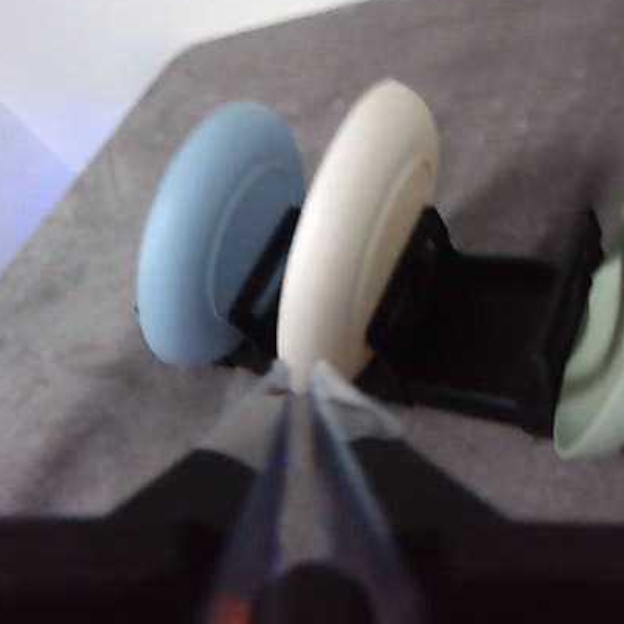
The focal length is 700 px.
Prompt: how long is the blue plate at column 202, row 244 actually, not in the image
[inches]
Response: About 7.4 in

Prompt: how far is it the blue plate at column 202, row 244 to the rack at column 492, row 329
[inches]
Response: About 7.8 in

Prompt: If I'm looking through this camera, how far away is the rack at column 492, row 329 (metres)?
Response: About 0.459 m

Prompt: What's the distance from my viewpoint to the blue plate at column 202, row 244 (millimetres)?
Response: About 447 mm

